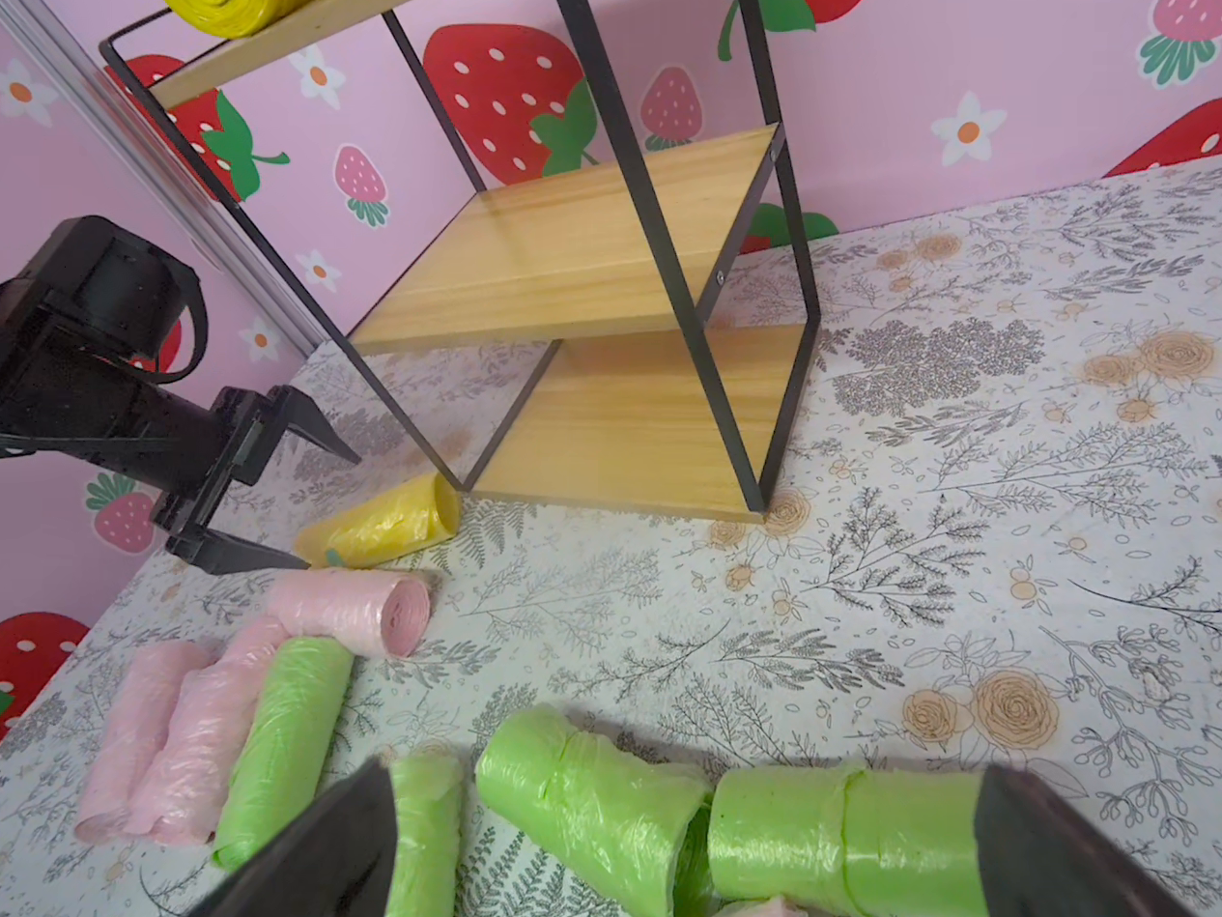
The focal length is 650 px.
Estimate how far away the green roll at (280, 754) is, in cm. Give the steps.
True size ≈ 5.0 cm
Edges: (247, 743), (321, 769)
Size in the image = √((321 - 247)² + (769 - 743)²) = 78 px
Distance from the camera = focal length × true size / size in the image = 650 × 5.0 / 78 = 41.7 cm
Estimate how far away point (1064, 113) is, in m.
0.58
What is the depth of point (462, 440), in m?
0.67
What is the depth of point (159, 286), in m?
0.41
